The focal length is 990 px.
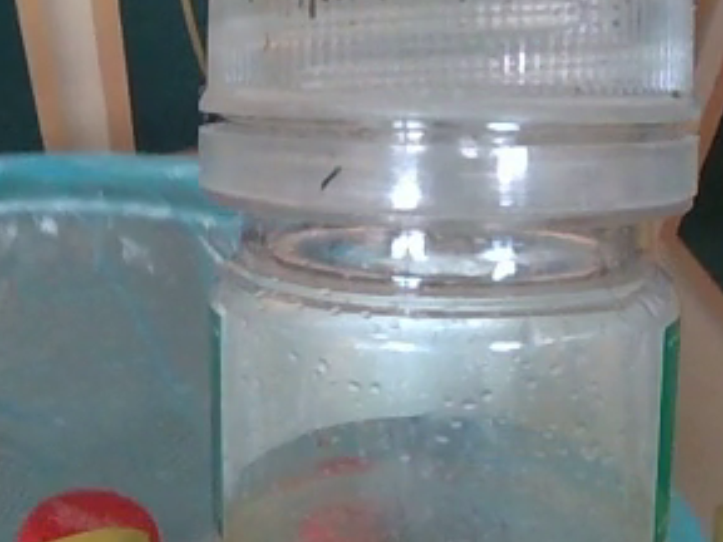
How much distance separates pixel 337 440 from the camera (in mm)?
85

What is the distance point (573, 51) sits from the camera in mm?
78

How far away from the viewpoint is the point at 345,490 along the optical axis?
0.277ft

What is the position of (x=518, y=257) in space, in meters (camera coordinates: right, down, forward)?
(0.013, -0.001, 0.081)

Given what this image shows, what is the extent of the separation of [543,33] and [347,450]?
38 millimetres

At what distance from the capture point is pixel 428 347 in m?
0.081

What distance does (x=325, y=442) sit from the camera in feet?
0.279

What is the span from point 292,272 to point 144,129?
1.396ft

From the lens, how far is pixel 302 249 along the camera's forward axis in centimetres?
8.5

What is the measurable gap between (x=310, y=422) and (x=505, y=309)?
1.9 cm

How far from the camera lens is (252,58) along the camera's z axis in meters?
0.084

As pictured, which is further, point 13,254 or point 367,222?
point 13,254

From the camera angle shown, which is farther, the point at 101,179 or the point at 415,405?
the point at 101,179

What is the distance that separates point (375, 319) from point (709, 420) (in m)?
0.461

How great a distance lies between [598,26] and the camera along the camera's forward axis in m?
0.078

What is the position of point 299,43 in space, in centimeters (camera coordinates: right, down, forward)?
(-0.5, -1.9, 8.0)
